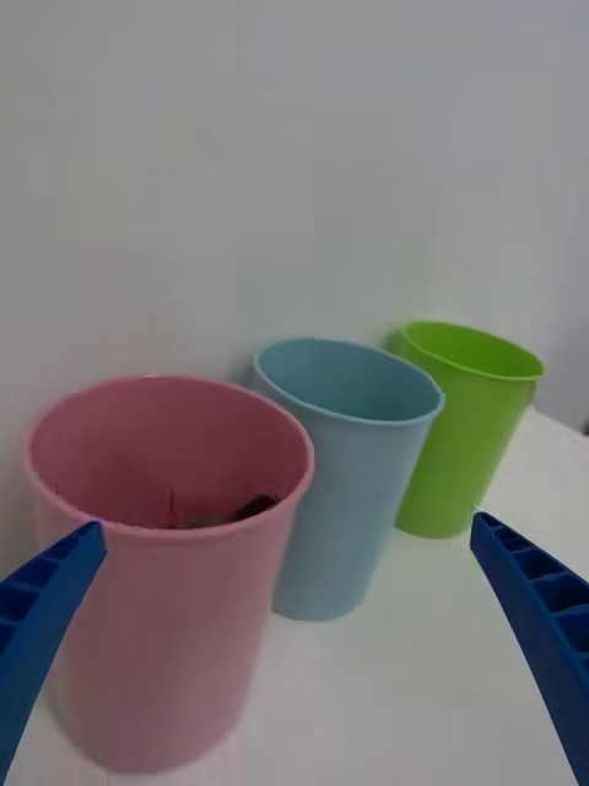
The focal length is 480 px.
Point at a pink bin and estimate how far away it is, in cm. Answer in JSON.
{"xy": [161, 577], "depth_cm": 23.1}
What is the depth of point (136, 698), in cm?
28.0
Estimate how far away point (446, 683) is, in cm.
41.9
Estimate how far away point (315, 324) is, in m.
0.492
